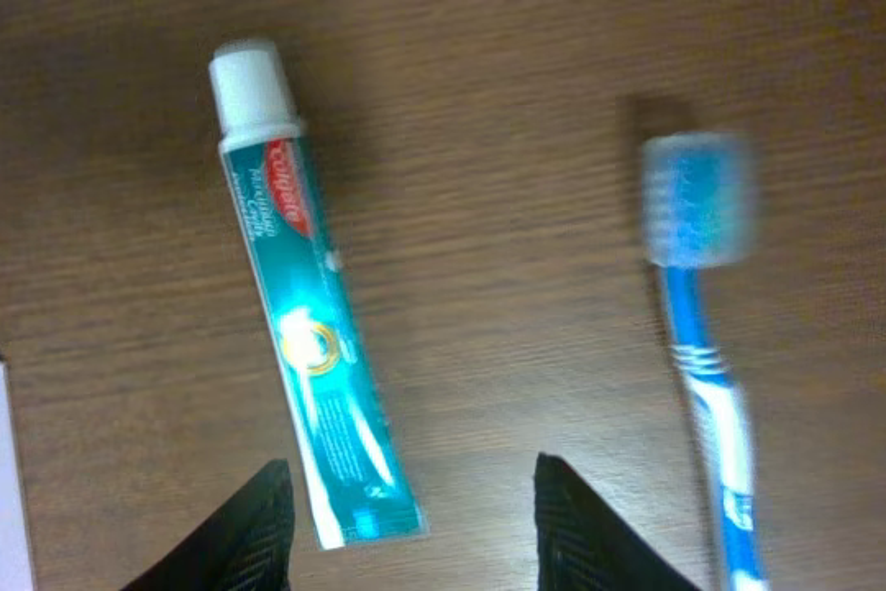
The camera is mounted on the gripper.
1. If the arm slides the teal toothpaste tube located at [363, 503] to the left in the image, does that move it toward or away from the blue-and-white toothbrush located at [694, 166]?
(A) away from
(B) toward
A
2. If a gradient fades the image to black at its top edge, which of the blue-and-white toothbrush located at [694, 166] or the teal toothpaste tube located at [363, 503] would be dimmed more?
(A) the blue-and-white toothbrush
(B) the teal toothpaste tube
A
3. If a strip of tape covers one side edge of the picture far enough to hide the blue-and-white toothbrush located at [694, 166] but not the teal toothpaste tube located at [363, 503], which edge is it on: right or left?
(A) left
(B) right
B
